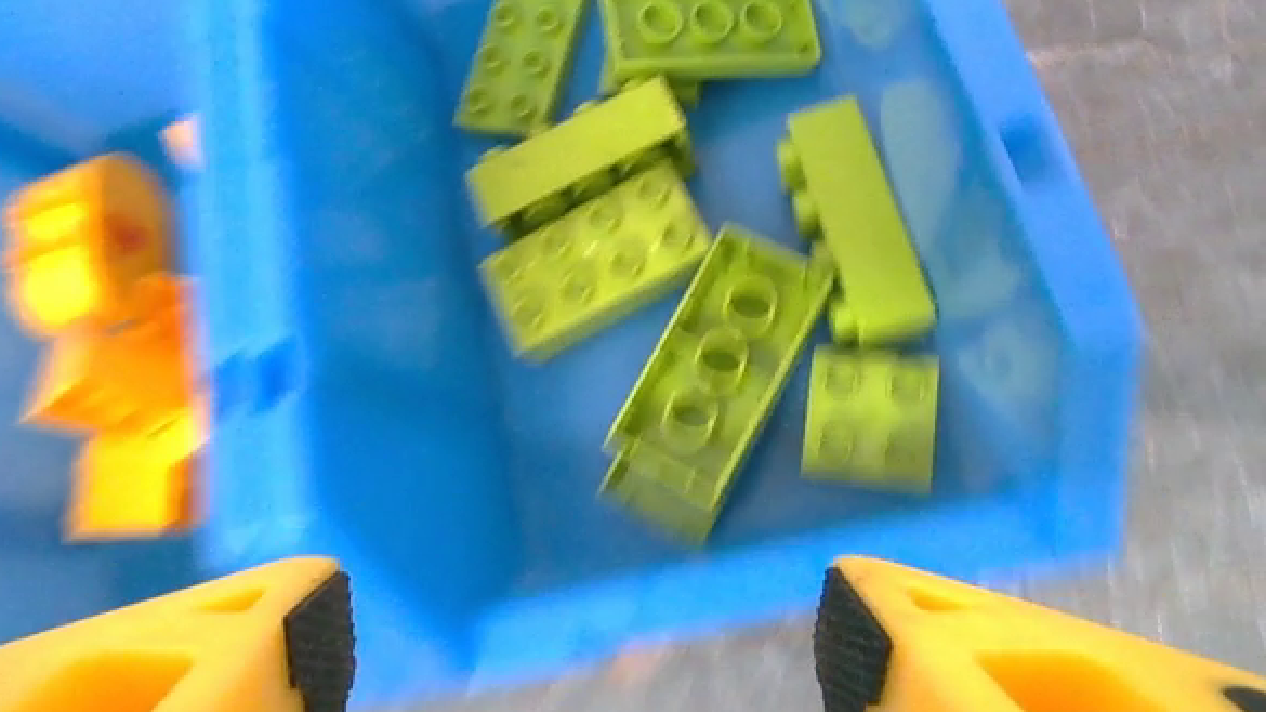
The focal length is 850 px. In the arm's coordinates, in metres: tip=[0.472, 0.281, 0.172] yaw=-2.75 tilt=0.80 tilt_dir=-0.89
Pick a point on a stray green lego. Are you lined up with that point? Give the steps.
Stray green lego: at (829, 165)
Spot straight below the gripper: (713, 572)
Error right in the picture ≈ 0.033 m
Error up in the picture ≈ 0.101 m
Picture right, in the arm's axes = (cos(yaw), sin(yaw)) = (cos(-2.75), sin(-2.75)) = (-0.924, -0.382)
Picture up, in the arm's axes = (-sin(yaw), cos(yaw)) = (0.382, -0.924)
Move = error right × picture right + error up × picture up = 0.033 × (-0.924, -0.382) + 0.101 × (0.382, -0.924) = (0.008, -0.106) m
Target = tip + move = (0.472, 0.281) + (0.008, -0.106) = (0.480, 0.175) m
Distance to move = √(0.008² + (-0.106)²) = 0.106 m
Lined up (within 0.02 m)? 0.106 ≥ 0.02, so no
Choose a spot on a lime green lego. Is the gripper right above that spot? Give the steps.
Lime green lego: at (518, 74)
Spot straight below the gripper: (713, 572)
Error right in the picture ≈ -0.062 m
Error up in the picture ≈ 0.156 m
Picture right, in the arm's axes = (cos(yaw), sin(yaw)) = (cos(-2.75), sin(-2.75)) = (-0.924, -0.382)
Picture up, in the arm's axes = (-sin(yaw), cos(yaw)) = (0.382, -0.924)
Move = error right × picture right + error up × picture up = -0.062 × (-0.924, -0.382) + 0.156 × (0.382, -0.924) = (0.117, -0.120) m
Target = tip + move = (0.472, 0.281) + (0.117, -0.120) = (0.589, 0.161) m
Distance to move = √(0.117² + (-0.120)²) = 0.168 m
Lined up (within 0.02 m)? 0.168 ≥ 0.02, so no
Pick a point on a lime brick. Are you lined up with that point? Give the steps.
Lime brick: at (695, 24)
Spot straight below the gripper: (713, 572)
Error right in the picture ≈ -0.001 m
Error up in the picture ≈ 0.154 m
Picture right, in the arm's axes = (cos(yaw), sin(yaw)) = (cos(-2.75), sin(-2.75)) = (-0.924, -0.382)
Picture up, in the arm's axes = (-sin(yaw), cos(yaw)) = (0.382, -0.924)
Move = error right × picture right + error up × picture up = -0.001 × (-0.924, -0.382) + 0.154 × (0.382, -0.924) = (0.060, -0.142) m
Target = tip + move = (0.472, 0.281) + (0.060, -0.142) = (0.532, 0.139) m
Distance to move = √(0.060² + (-0.142)²) = 0.154 m
Lined up (within 0.02 m)? 0.154 ≥ 0.02, so no
